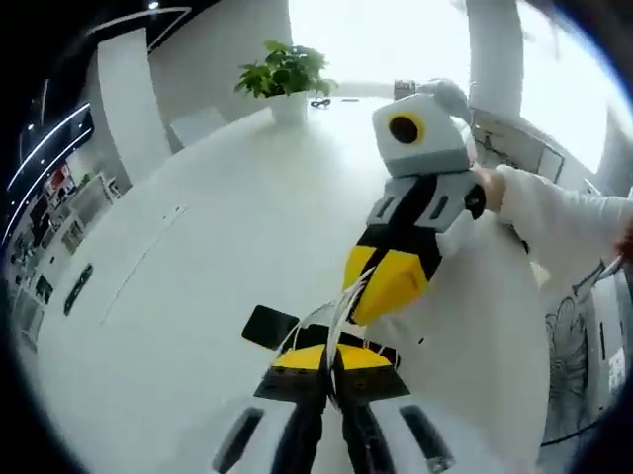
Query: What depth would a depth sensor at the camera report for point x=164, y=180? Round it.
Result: 47 cm
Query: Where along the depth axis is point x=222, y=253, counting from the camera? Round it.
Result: 23 cm
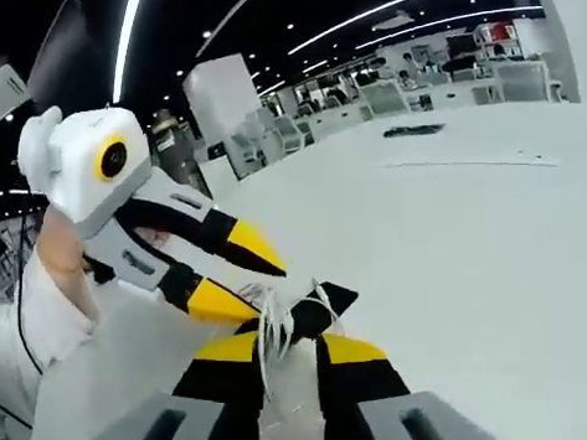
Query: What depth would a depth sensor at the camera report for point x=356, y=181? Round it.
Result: 48 cm
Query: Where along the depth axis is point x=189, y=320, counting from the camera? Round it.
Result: 23 cm
